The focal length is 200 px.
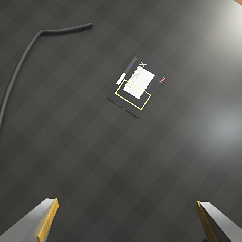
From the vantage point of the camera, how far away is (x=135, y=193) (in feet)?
0.823

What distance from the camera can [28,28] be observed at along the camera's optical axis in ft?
0.990

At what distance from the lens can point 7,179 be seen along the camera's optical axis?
0.845 feet

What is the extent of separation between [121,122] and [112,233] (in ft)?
0.457

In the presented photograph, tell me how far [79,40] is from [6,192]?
0.235m

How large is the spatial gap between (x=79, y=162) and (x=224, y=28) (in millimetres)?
285

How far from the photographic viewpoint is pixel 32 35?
0.981 ft

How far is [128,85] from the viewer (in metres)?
0.279

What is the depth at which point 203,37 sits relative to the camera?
0.292m

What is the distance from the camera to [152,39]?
0.293 metres

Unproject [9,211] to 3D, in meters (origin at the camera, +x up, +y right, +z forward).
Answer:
(-0.116, -0.143, 0.249)

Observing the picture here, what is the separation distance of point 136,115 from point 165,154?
6.5 cm

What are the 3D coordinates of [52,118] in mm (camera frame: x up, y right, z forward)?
(4, -96, 273)

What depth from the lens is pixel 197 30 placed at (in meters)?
0.294

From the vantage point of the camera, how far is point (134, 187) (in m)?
0.252

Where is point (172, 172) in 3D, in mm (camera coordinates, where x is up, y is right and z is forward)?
(-67, 66, 255)
